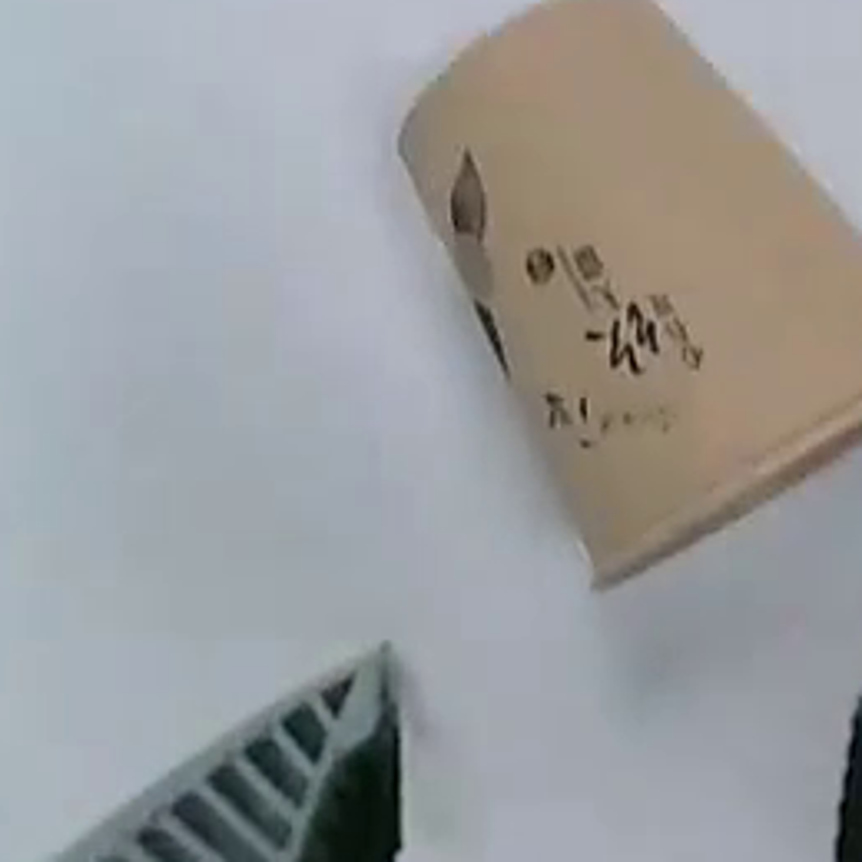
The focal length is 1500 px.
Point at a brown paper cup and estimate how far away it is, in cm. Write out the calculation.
Pixel: (697, 329)
Edges: (494, 349), (796, 163)
Size in pixels = sqrt((796 - 494)^2 + (349 - 163)^2) = 355 px
True size: about 5.7 cm
Distance = focal length * true size / size in pixels = 1500 * 5.7 / 355 = 24.1 cm
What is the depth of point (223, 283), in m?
0.317
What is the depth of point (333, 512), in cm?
32.0
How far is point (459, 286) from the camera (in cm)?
29.3
